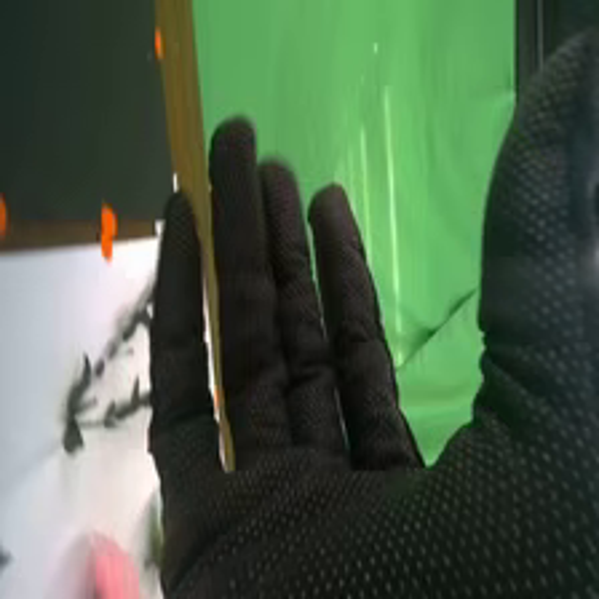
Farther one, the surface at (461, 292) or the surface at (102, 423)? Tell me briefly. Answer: The surface at (461, 292).
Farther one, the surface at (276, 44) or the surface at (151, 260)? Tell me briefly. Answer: The surface at (276, 44).
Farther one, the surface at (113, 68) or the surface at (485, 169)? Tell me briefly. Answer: The surface at (485, 169).
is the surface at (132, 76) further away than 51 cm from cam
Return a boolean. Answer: False
